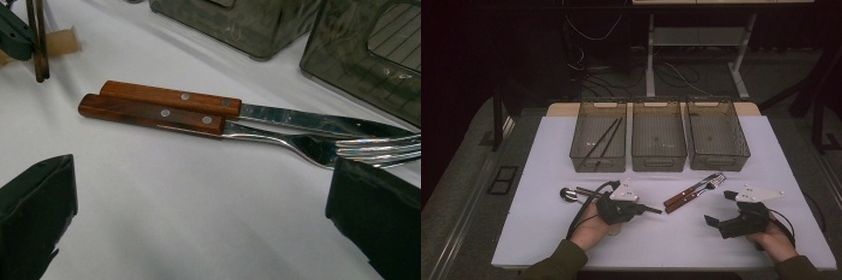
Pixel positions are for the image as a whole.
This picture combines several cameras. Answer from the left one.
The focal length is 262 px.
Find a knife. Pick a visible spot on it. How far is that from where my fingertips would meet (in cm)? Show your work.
Where the fingertips would meet: pixel (194, 164), depth ~ 11.2 cm
Knife: pixel (172, 95), depth ~ 17.2 cm
Forward = object depth - fingertip depth = 17.2 - 11.2 = 6.0 cm
Right of the fingertips ~ -1.0 cm
Down from the fingertips ~ -4.1 cm
Total distance = sqrt(forward**2 + right**2 + down**2) = sqrt(6.0**2 + (-1.0)**2 + (-4.1)**2) = 7.3 cm
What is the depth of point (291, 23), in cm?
19.5
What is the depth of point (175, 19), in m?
0.253
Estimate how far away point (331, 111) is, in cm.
16.7
